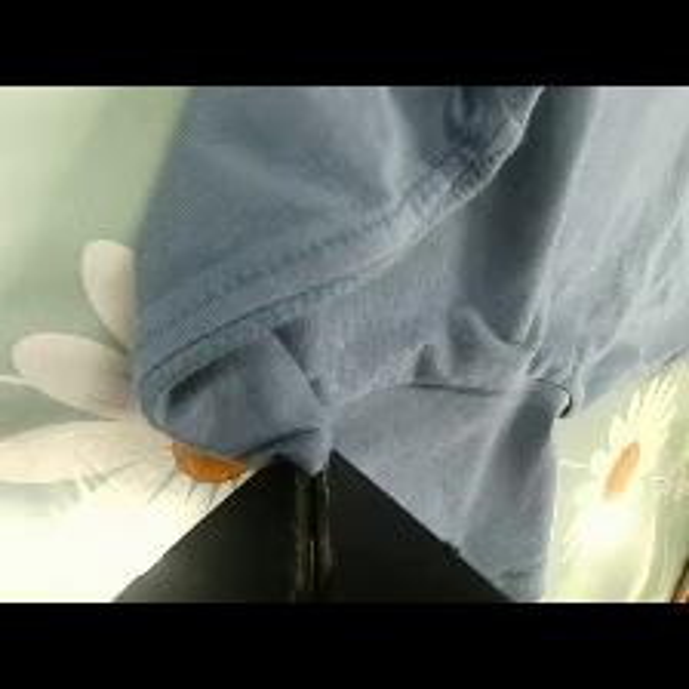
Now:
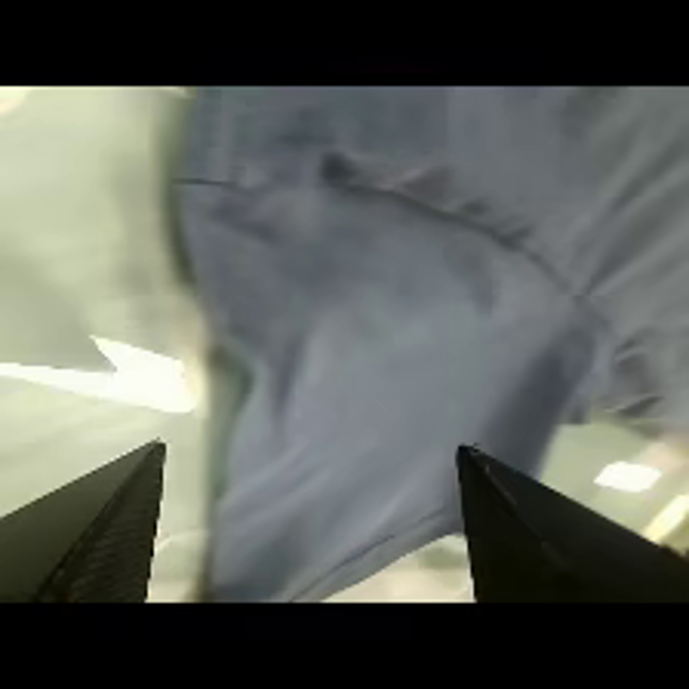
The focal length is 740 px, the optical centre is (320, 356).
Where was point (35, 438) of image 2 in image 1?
out of view
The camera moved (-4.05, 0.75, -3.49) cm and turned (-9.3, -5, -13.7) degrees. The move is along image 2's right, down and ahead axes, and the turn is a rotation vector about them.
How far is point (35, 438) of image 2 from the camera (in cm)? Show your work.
Same point in image 1: out of view, so can't triangulate
Depth by eye ≈ 18.8 cm
